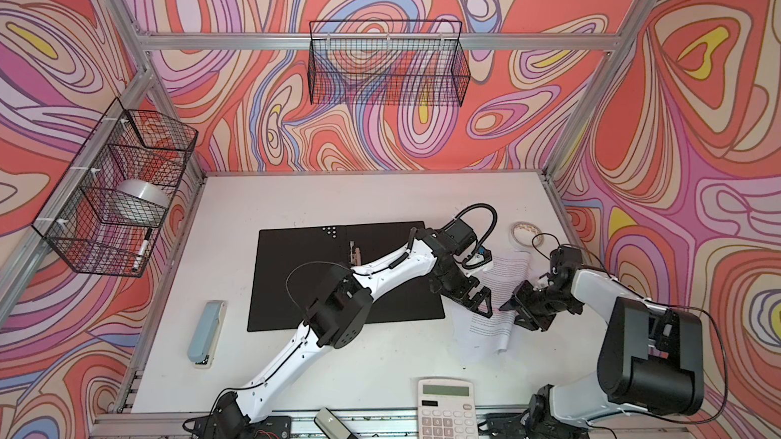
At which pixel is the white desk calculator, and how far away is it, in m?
(448, 428), 0.739 m
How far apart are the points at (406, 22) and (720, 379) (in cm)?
99.0
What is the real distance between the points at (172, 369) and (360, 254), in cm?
52.3
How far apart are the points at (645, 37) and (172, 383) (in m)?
1.355
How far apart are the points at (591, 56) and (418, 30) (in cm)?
47.0
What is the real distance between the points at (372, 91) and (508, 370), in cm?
80.6
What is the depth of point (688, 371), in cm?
44.5
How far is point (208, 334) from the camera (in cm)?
82.8
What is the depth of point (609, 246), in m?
0.991
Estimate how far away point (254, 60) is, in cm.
98.0
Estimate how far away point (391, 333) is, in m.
0.892
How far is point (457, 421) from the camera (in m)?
0.748
